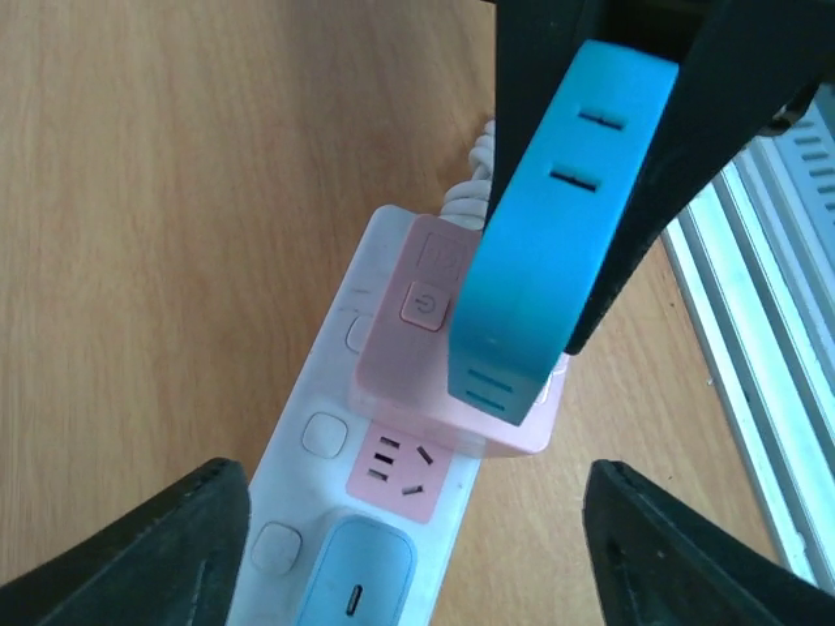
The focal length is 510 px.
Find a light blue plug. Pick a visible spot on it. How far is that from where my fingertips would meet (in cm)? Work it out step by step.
Where the fingertips would meet: at (416, 490), depth ≈ 9.5 cm
Light blue plug: at (363, 570), depth ≈ 16.4 cm
Ahead = object depth - fingertip depth = 16.4 - 9.5 = 6.9 cm
Right of the fingertips ≈ -1.7 cm
Down from the fingertips ≈ 5.0 cm
Distance = √(ahead² + right² + down²) = √(6.9² + (-1.7)² + 5.0²) = 8.7 cm
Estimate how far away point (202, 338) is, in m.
0.226
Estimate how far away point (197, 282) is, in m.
0.234
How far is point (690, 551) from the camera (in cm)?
6.1
